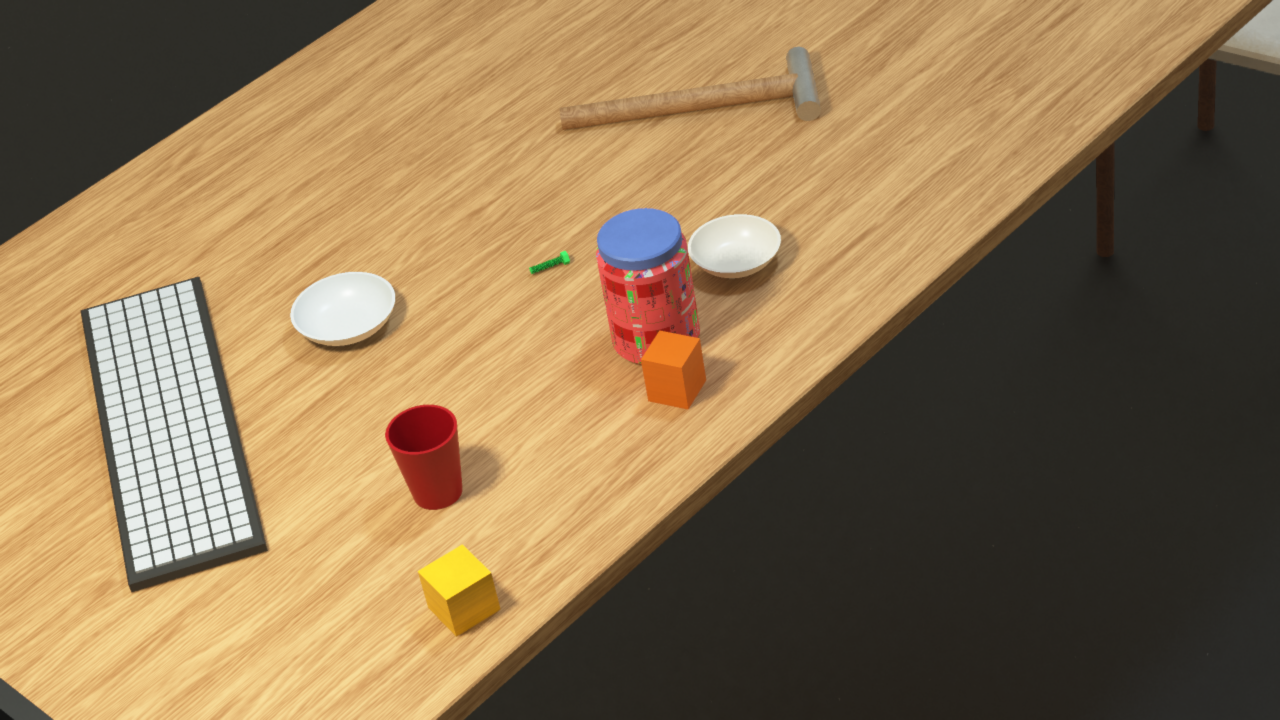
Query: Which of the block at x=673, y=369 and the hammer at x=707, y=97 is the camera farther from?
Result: the hammer
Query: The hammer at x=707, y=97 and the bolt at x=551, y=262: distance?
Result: 0.31 m
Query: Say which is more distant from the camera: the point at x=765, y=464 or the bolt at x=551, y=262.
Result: the point at x=765, y=464
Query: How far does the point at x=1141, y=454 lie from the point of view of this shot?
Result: 3.35 m
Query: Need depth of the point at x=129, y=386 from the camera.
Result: 2.32 m
